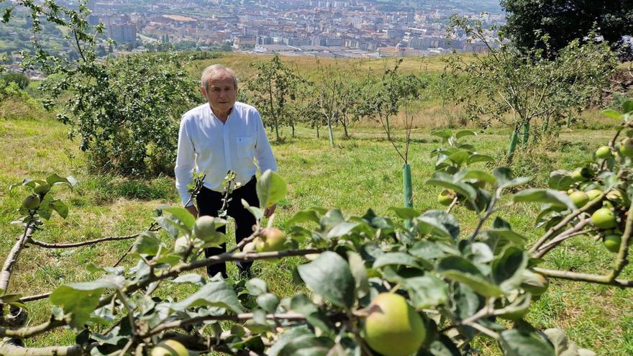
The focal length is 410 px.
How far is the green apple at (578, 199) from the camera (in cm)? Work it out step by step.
Endpoints: (573, 191), (583, 206)
Actual size: about 3.8 cm
Size in pixels = sqrt((583 - 573)^2 + (206 - 191)^2) = 18 px
Distance from the camera = focal length * actual size / size in pixels = 410 * 3.8 / 18 = 86.6 cm
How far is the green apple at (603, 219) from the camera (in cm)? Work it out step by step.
Endpoints: (590, 218), (616, 218)
Actual size: about 4.8 cm
Size in pixels = 616 - 590 = 26 px
Distance from the camera = focal length * actual size / size in pixels = 410 * 4.8 / 26 = 75.7 cm
